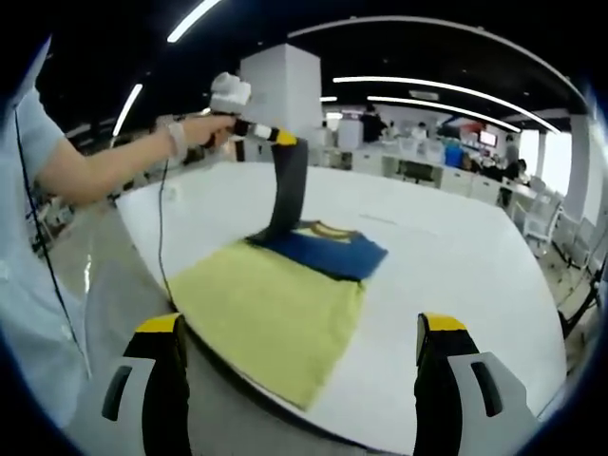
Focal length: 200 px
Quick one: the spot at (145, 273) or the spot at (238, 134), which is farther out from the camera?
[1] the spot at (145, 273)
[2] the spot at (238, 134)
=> 1
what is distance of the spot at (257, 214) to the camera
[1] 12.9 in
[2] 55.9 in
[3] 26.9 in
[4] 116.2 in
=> 3
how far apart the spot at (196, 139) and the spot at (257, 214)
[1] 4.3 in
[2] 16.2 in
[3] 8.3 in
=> 2
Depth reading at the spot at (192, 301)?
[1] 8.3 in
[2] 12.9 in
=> 2
